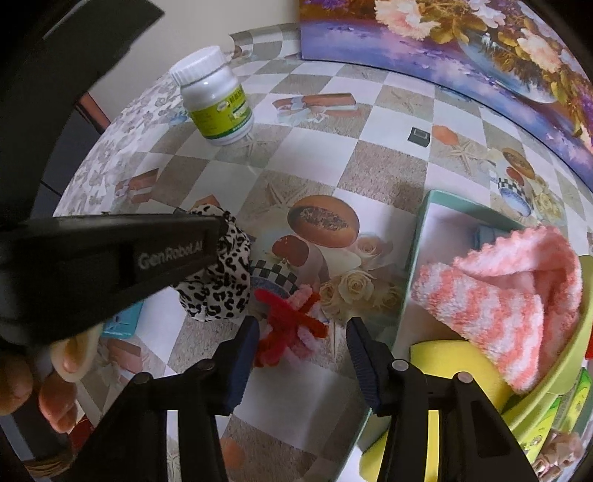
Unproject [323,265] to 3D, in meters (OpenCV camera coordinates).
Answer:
(0.015, 0.003, 0.151)

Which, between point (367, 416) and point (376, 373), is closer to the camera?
point (376, 373)

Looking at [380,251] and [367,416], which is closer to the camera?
[367,416]

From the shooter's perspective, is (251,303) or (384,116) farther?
(384,116)

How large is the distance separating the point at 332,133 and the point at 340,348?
18.2cm

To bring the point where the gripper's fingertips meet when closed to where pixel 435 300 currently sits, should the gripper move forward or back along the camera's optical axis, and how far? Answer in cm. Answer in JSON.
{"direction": "back", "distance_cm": 3.0}

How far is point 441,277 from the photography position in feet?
0.324

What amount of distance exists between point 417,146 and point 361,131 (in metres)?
0.055

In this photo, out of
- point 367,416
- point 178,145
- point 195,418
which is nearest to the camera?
point 195,418

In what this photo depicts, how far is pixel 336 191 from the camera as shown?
167 mm

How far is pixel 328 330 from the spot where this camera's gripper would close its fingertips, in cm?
2.0

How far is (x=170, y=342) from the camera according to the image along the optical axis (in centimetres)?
15.2

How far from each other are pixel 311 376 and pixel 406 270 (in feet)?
0.303

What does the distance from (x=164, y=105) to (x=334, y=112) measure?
33.0 cm

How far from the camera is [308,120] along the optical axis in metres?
0.200

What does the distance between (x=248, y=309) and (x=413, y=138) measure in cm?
20.6

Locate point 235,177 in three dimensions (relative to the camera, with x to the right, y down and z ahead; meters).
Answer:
(-0.058, -0.075, 0.190)

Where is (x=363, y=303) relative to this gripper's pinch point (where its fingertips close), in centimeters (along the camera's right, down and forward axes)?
(3.9, -1.0, 1.0)

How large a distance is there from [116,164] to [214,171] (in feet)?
0.773

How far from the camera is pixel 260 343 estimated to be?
13.7 cm

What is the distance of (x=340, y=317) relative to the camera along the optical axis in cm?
13.9

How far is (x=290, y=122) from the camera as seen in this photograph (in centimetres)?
20.3

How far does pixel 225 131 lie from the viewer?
18.6 cm

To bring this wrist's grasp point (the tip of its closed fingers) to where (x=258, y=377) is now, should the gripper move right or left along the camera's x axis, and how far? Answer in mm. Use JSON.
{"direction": "left", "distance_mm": 29}

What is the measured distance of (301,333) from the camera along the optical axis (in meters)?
0.136

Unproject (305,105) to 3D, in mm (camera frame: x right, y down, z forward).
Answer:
(5, -172, 210)

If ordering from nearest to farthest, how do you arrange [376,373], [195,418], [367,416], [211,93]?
1. [195,418]
2. [376,373]
3. [367,416]
4. [211,93]
